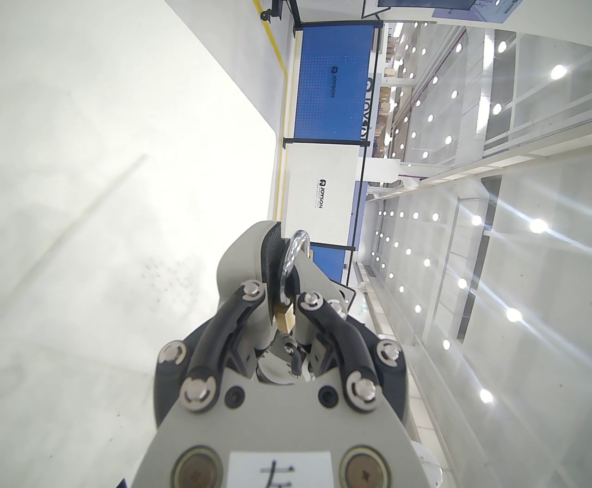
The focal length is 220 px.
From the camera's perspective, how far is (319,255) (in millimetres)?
3158

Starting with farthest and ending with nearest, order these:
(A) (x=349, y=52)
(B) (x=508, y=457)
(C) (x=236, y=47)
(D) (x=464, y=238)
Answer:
(D) (x=464, y=238), (B) (x=508, y=457), (A) (x=349, y=52), (C) (x=236, y=47)

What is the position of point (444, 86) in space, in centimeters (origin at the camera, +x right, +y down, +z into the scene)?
(433.4, -437.4, 579.2)

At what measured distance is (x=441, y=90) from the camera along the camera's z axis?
19.248 feet

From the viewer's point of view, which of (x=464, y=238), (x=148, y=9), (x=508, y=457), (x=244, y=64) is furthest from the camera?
(x=464, y=238)

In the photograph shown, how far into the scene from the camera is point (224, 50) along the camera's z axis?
4.611 feet

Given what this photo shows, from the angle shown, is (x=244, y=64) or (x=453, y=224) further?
(x=453, y=224)

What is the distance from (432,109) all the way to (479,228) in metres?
3.799

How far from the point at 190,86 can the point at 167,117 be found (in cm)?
6.6

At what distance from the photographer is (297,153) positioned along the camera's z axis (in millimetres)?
2976

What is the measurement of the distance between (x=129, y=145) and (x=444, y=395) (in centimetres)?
719.1

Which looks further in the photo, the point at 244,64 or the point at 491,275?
the point at 491,275

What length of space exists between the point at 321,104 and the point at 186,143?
3.000 metres

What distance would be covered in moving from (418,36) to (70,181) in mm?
9836

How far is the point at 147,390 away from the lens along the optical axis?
299mm

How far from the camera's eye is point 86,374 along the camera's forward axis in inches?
8.16

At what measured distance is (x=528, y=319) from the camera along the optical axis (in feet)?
12.232

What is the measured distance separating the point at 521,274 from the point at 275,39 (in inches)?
223.18

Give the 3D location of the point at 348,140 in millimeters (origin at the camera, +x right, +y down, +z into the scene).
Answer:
(754, -1308, 2762)

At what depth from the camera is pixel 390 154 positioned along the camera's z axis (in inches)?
289.34

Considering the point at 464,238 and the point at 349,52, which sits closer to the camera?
the point at 349,52

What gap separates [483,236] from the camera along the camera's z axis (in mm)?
4859

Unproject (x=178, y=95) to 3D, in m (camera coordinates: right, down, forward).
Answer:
(-0.138, -0.187, 0.269)
